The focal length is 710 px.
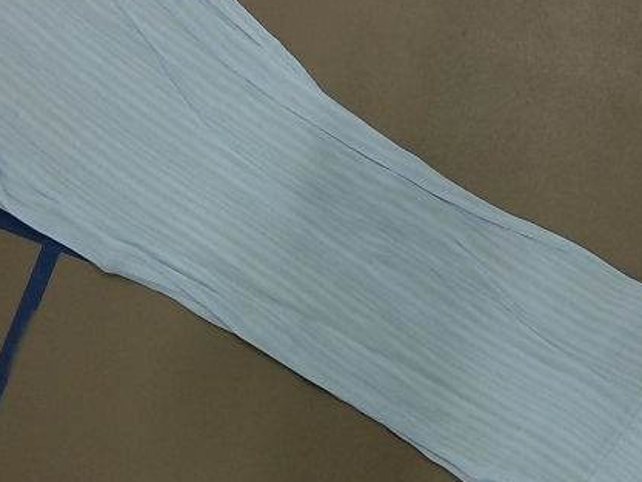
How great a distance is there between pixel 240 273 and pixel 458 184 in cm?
11.4

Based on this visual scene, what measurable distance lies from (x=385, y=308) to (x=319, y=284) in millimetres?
34

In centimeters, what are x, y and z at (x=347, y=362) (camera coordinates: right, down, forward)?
(1.2, 5.8, 33.7)

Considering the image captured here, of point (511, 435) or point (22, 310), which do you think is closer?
point (511, 435)

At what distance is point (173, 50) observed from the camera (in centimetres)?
37.0

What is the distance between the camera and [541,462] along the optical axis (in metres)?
0.318

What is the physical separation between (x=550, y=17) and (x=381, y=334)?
0.575 ft

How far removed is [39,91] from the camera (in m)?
0.376

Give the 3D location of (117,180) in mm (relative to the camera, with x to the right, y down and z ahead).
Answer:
(-101, -30, 364)

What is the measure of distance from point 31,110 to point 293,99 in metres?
0.134

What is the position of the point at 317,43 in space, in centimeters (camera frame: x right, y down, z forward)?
(-0.1, -9.8, 36.1)

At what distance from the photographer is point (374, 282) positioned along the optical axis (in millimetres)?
341

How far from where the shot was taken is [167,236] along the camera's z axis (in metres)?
0.357

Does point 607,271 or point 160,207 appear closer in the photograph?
point 607,271

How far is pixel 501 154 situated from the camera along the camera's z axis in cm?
34.1

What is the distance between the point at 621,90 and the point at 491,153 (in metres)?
0.069

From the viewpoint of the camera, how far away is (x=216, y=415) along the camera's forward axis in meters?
0.344

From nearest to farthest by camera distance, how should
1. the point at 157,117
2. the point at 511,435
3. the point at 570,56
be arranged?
the point at 511,435
the point at 570,56
the point at 157,117

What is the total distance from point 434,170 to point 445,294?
61mm

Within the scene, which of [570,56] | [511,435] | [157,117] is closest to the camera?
[511,435]

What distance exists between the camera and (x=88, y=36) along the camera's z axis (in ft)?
1.235

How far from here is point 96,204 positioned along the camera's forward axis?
0.364 m

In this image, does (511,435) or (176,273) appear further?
(176,273)
